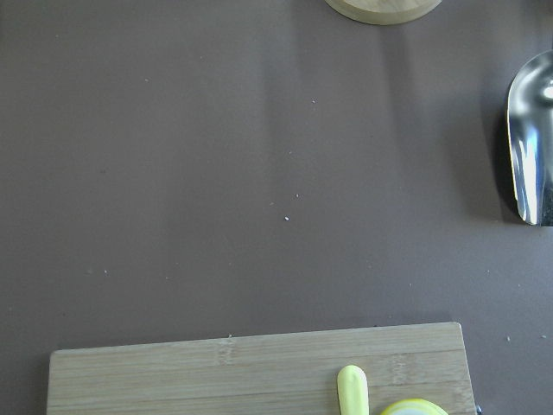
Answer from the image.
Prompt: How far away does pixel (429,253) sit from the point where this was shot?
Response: 340 millimeters

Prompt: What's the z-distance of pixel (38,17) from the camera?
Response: 419 millimeters

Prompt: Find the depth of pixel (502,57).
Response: 386 millimeters

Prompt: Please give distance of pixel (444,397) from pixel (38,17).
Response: 521 millimeters

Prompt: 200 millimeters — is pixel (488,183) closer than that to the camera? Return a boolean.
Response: false

